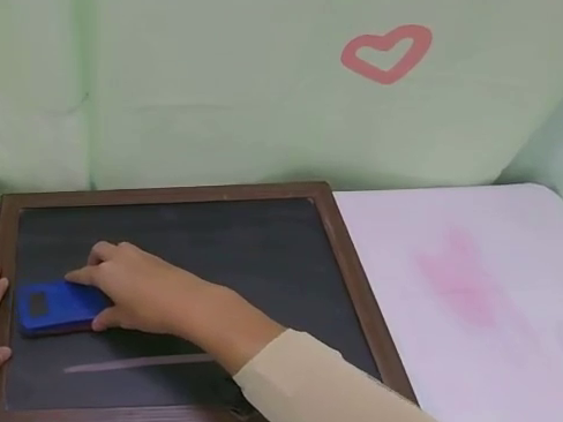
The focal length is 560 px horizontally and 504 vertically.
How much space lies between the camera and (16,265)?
0.572 m

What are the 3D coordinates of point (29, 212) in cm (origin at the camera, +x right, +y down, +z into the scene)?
(-28.9, 0.8, 62.4)

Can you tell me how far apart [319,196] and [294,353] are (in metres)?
0.313

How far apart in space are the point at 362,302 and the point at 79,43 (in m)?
0.402

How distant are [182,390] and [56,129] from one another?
12.51 inches

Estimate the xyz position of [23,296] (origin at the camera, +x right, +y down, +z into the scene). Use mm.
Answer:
(-252, 101, 536)

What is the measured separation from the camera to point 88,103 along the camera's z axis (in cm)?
54.7

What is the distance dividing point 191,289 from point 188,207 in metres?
0.232

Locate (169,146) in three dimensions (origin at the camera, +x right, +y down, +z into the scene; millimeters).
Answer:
(-119, -79, 626)

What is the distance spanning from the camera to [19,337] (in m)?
0.534

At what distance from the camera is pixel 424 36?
0.611m

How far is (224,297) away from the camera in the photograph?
0.479 m

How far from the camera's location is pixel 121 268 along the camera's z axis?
0.499m

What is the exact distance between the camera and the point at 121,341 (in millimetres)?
553

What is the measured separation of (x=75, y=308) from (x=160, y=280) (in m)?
0.121

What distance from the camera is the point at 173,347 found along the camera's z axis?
0.556 m

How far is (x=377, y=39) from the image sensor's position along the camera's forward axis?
0.596 m
